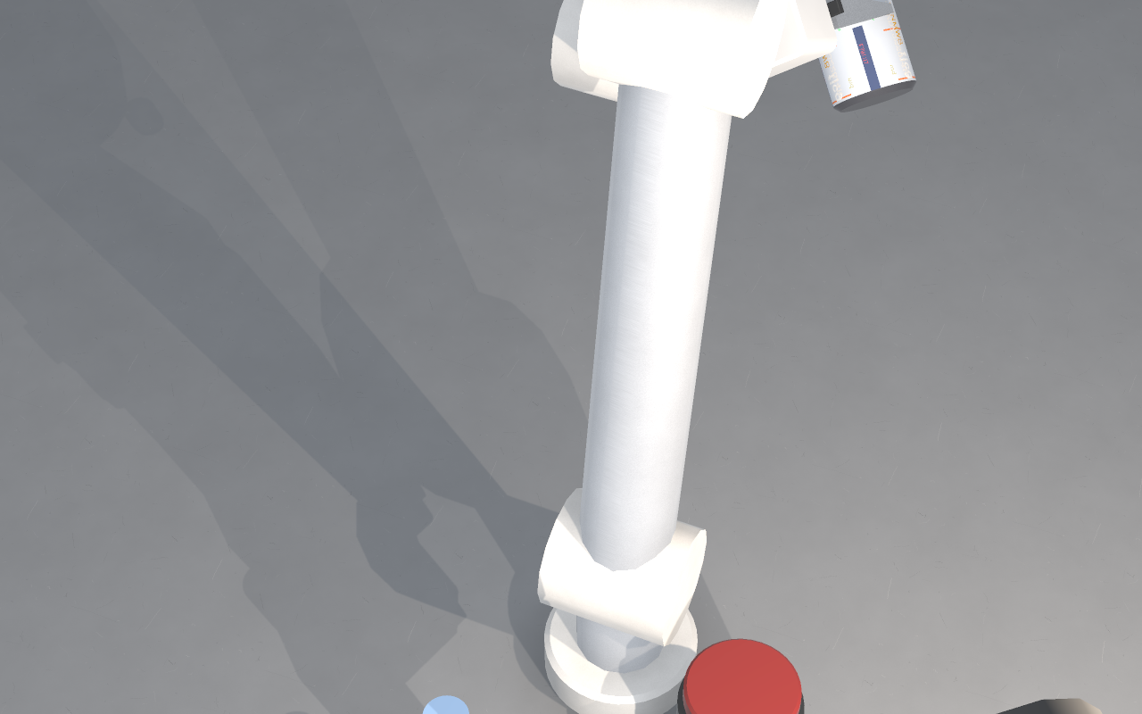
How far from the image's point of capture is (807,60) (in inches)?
55.31

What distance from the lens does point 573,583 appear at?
128.4 centimetres

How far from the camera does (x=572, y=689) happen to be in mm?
1354

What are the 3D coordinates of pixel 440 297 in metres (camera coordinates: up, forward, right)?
(0.050, 1.637, -0.109)

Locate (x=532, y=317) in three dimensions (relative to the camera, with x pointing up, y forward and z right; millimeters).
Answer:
(33, 1622, -32)

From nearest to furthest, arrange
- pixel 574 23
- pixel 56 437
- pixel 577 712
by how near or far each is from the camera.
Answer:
pixel 574 23 < pixel 577 712 < pixel 56 437

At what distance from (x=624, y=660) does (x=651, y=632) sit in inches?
2.82

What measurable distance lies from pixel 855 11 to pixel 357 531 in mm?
535

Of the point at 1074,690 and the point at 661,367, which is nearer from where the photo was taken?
the point at 661,367

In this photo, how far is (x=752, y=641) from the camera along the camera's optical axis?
1.279 m

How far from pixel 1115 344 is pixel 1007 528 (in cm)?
21.8

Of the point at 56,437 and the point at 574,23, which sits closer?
the point at 574,23

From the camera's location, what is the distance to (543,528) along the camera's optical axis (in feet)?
4.859

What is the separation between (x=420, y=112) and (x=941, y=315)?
20.08 inches

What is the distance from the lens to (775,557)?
1.463 metres

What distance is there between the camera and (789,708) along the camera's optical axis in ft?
4.088

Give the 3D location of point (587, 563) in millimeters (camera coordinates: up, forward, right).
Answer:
(-135, 1279, 11)

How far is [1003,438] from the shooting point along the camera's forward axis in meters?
1.536

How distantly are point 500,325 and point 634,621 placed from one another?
15.85 inches

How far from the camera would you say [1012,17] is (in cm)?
187.3

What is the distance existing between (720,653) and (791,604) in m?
0.176

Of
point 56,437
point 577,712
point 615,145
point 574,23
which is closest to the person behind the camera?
point 615,145

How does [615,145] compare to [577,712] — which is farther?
[577,712]
